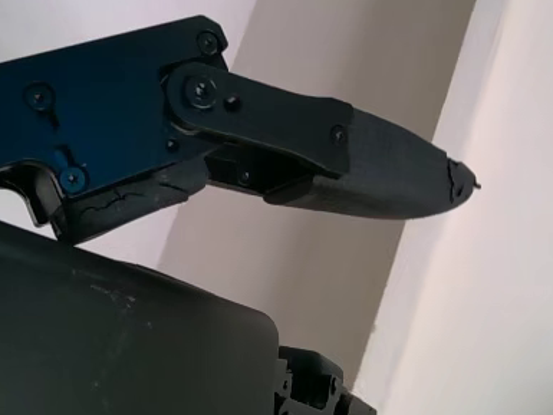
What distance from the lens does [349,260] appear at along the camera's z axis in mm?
756

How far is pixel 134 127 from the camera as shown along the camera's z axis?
0.079 meters

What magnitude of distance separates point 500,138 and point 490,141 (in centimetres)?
1.8

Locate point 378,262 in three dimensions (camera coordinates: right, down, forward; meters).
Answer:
(0.133, 0.071, 0.759)

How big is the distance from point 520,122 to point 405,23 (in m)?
0.243

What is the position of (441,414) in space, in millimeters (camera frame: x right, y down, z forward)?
(248, 312, 888)

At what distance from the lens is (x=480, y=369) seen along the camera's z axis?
899mm

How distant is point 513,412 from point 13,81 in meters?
0.985

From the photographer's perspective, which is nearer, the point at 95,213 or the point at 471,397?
the point at 95,213

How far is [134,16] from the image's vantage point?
466mm

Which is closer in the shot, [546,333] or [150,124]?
[150,124]

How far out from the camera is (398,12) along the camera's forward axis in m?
0.864

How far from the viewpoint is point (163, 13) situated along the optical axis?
1.673ft

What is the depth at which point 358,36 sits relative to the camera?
0.851m

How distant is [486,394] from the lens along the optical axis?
90.1 cm

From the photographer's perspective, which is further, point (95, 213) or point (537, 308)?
point (537, 308)

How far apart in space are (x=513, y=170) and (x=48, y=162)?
0.930 m

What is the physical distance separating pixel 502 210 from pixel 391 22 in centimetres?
34.0

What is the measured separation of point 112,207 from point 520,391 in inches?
37.88

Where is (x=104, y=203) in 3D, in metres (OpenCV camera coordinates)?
(-0.025, -0.001, 0.081)

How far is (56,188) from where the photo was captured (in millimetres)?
74
